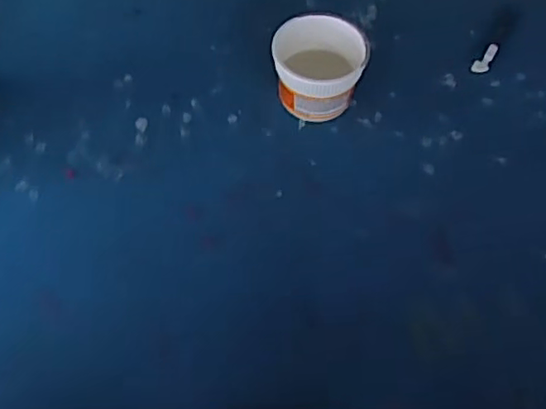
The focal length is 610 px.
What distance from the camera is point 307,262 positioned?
22.09 inches

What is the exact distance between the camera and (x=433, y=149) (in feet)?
2.061

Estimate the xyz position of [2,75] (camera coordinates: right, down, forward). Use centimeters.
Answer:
(-30.2, -14.4, 66.5)

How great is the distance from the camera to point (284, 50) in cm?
60.2

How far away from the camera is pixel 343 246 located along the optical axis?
1.856 feet

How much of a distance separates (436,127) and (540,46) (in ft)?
0.581

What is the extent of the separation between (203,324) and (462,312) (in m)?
0.228

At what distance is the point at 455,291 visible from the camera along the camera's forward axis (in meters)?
0.551

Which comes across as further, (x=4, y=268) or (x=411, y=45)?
(x=411, y=45)

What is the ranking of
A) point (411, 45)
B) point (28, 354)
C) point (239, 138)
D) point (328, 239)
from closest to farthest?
1. point (28, 354)
2. point (328, 239)
3. point (239, 138)
4. point (411, 45)

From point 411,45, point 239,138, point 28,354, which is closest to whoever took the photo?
point 28,354

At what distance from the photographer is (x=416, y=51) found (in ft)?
2.268

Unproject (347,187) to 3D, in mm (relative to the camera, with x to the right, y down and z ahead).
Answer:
(74, -18, 598)

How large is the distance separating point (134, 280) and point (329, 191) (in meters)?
0.204

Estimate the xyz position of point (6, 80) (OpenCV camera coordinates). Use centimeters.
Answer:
(-29.6, -13.8, 66.2)

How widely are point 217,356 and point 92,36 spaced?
1.357 ft

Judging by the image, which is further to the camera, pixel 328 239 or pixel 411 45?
pixel 411 45

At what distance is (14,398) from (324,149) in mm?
360

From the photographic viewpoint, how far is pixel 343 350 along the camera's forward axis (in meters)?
0.527

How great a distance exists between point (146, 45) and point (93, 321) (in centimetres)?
33.1

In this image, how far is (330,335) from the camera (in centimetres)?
53.5

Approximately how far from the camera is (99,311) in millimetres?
539

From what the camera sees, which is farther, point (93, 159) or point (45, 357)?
point (93, 159)
